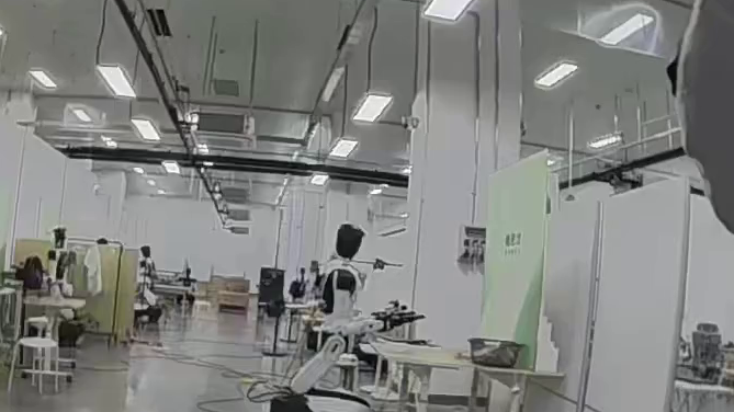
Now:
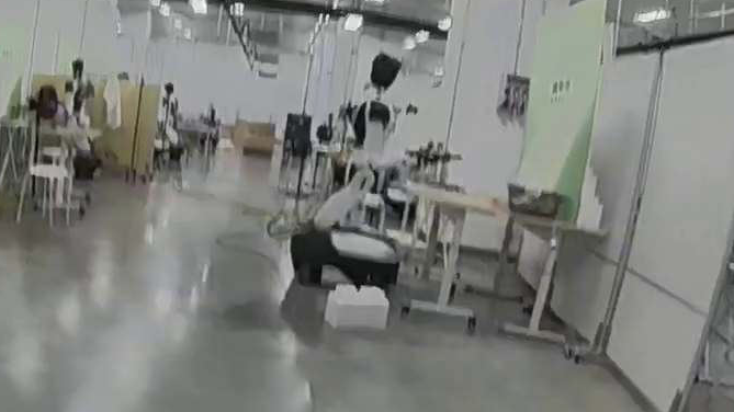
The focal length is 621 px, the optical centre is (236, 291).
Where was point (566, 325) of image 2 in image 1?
out of view
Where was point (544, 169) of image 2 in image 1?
[502, 320]
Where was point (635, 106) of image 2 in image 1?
[581, 252]
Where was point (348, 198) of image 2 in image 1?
[322, 362]
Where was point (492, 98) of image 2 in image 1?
[452, 249]
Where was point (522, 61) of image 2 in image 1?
[478, 212]
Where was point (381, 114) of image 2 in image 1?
[348, 282]
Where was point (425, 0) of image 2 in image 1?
[386, 151]
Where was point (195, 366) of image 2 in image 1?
out of view
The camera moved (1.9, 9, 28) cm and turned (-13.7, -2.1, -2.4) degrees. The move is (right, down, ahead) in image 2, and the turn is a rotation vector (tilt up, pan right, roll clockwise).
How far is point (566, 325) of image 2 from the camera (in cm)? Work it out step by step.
Same point in image 1: out of view, so can't triangulate
Depth ≈ 366.2 cm
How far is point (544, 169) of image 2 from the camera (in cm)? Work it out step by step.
Same point in image 1: (502, 320)
Lens distortion: too large to triangulate
Depth ≈ 359.2 cm
